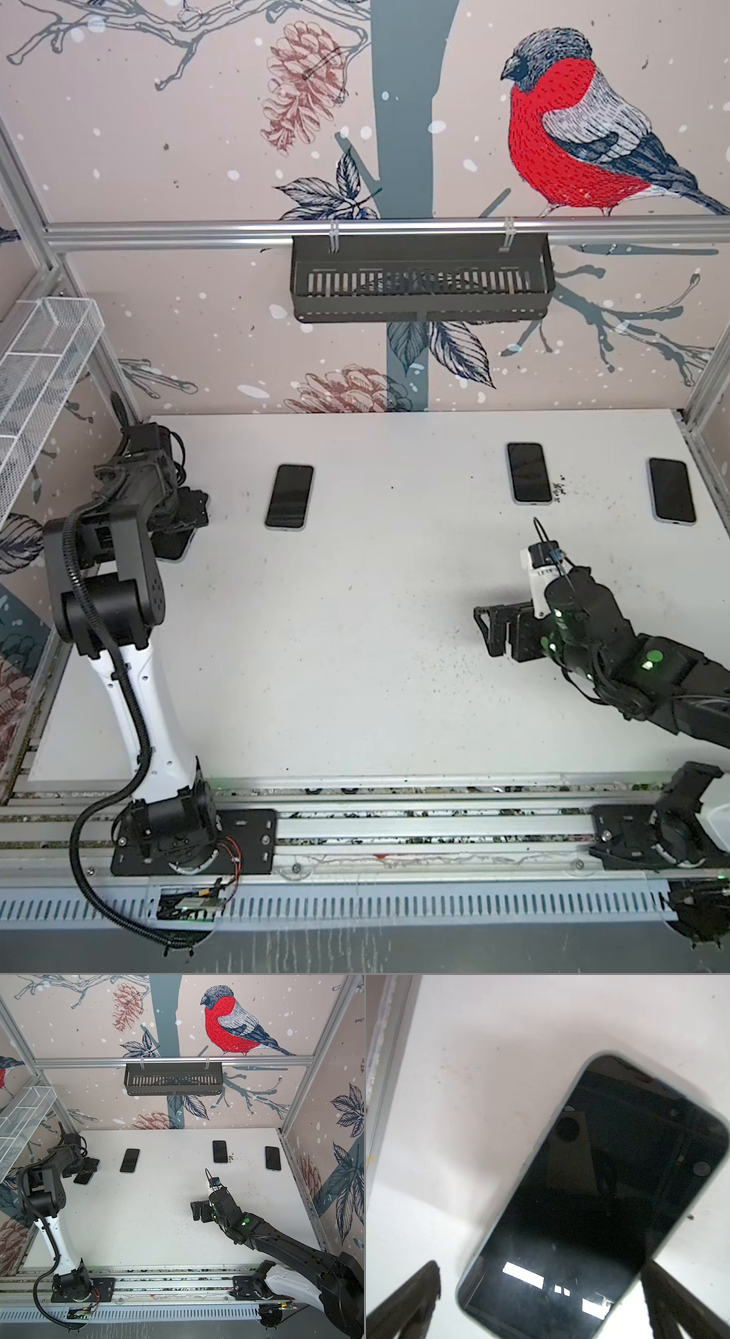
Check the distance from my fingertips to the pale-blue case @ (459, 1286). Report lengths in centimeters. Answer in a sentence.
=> Right now, the pale-blue case @ (459, 1286) is 5.6cm from the gripper tips.
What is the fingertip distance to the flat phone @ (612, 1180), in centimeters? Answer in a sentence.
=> From the end effector fingertips to the flat phone @ (612, 1180) it is 5.3cm.
